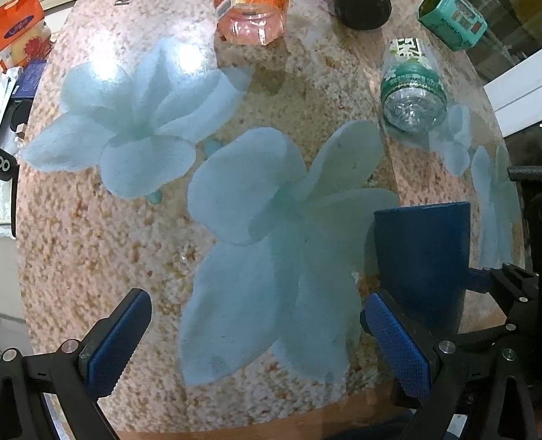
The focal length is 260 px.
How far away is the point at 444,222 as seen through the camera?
0.446 feet

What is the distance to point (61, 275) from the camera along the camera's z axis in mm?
137

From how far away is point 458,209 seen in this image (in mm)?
135

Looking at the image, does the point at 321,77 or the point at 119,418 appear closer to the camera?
the point at 119,418

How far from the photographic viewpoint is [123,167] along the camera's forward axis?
0.158 meters

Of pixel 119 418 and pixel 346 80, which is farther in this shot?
pixel 346 80

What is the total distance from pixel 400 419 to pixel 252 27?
399mm

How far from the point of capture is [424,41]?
0.900 feet

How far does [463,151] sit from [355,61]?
175mm

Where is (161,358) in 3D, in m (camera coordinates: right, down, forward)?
(-0.075, 0.096, 0.148)

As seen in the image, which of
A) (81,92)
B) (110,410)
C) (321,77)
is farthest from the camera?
(321,77)

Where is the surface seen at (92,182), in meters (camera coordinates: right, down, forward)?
(-0.127, -0.027, 0.151)

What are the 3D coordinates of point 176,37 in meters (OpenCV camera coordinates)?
(-0.085, -0.167, 0.180)

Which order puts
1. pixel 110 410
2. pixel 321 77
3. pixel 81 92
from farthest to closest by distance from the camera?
pixel 321 77 > pixel 81 92 > pixel 110 410

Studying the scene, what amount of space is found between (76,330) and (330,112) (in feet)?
0.875

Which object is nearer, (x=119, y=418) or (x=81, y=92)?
(x=119, y=418)

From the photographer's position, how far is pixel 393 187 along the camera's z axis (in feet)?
0.685

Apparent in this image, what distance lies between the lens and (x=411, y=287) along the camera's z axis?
15.4 cm

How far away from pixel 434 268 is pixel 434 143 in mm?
163

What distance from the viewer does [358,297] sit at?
7.37 inches

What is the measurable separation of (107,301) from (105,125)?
13.0cm

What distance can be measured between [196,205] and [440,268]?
0.169 meters

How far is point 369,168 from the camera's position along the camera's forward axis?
204 millimetres
